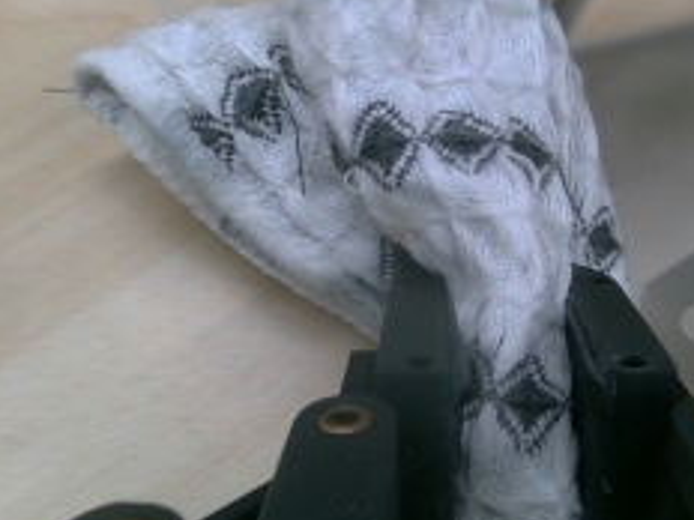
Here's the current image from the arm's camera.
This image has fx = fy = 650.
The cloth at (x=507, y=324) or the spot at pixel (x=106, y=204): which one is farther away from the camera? The spot at pixel (x=106, y=204)
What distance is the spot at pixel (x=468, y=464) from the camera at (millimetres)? About 80 millimetres
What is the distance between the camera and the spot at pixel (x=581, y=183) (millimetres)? About 95 millimetres
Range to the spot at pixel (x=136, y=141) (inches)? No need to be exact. About 4 inches
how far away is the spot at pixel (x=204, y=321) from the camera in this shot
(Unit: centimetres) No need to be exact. About 12 centimetres
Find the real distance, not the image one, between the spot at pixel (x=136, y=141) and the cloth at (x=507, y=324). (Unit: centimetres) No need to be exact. About 6 centimetres
